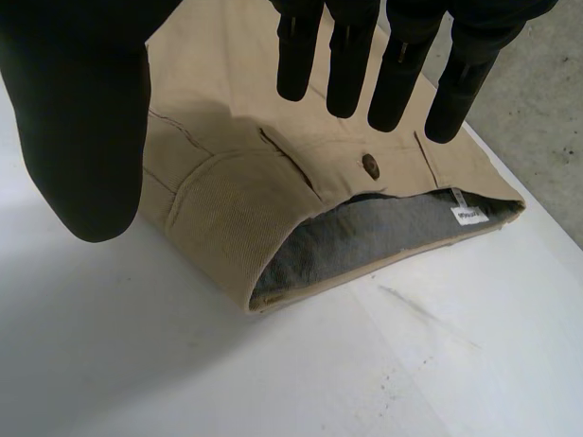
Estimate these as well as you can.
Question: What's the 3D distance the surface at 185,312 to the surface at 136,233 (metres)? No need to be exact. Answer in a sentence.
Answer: Measured point to point, the surface at 185,312 and the surface at 136,233 are 0.04 m apart.

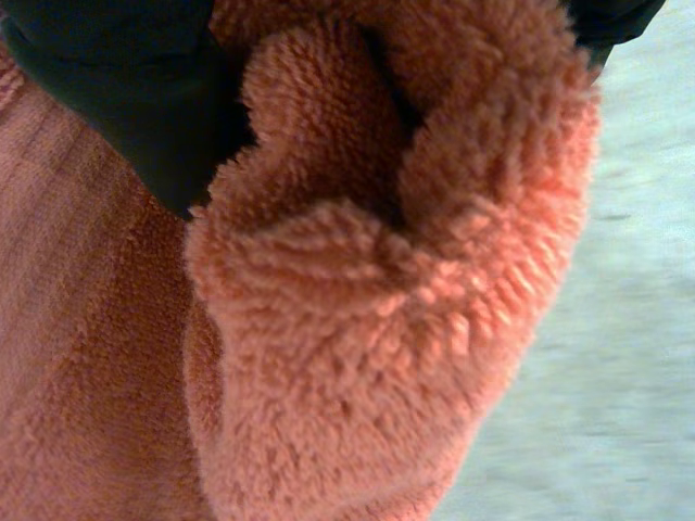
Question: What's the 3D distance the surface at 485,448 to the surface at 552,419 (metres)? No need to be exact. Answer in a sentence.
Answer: Measured point to point, the surface at 485,448 and the surface at 552,419 are 0.08 m apart.

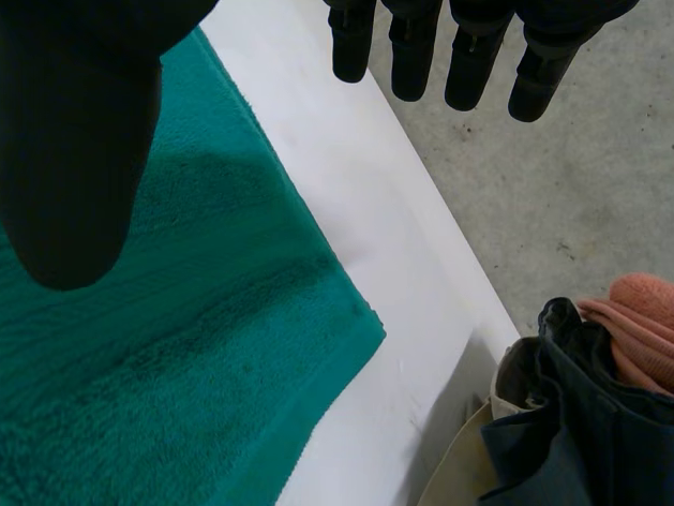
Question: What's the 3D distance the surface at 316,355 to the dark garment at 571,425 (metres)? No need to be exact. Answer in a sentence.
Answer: Measured point to point, the surface at 316,355 and the dark garment at 571,425 are 0.12 m apart.

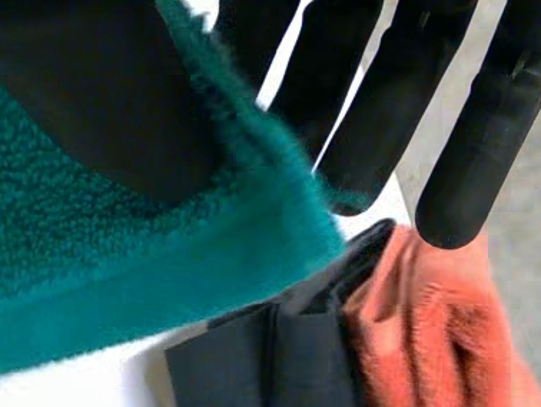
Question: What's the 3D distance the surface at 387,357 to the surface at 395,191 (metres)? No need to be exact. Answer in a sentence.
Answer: Measured point to point, the surface at 387,357 and the surface at 395,191 are 0.46 m apart.

